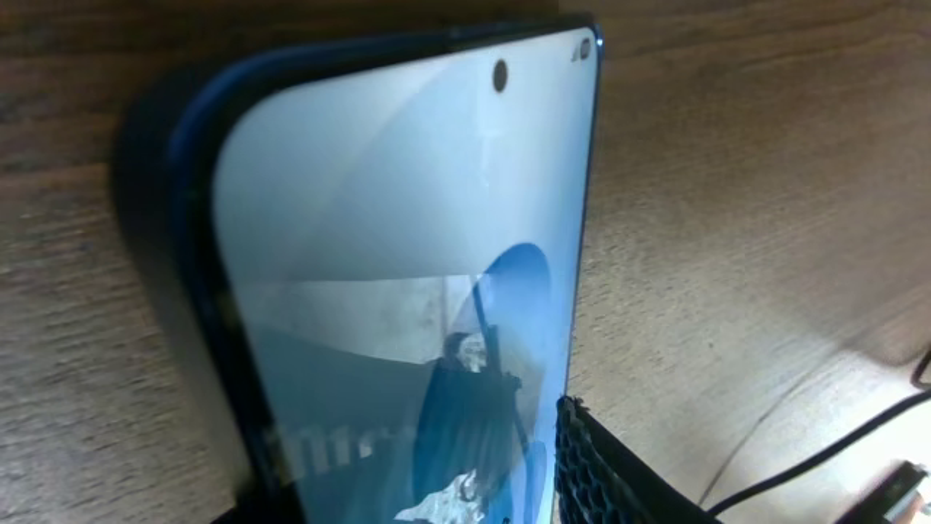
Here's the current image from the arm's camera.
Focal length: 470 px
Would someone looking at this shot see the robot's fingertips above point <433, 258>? No.
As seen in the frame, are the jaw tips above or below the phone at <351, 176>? The jaw tips appear below the phone at <351, 176> in the frame.
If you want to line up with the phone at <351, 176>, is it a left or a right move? Going by the photo, left.
